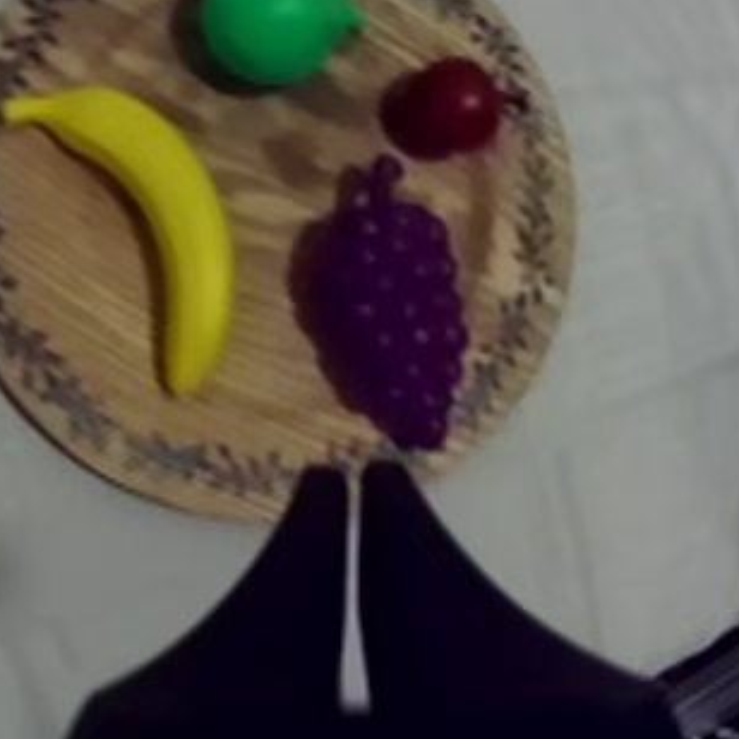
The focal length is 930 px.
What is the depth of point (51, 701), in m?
0.388
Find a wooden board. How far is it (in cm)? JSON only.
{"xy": [41, 233], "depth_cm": 40.9}
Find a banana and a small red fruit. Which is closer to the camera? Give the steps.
Banana: at (99, 118), depth ≈ 39.8 cm
Small red fruit: at (440, 106), depth ≈ 44.7 cm
Compare the depths: 39.8 < 44.7
Closer to the camera: banana
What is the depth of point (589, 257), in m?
0.511
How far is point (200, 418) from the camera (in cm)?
42.1
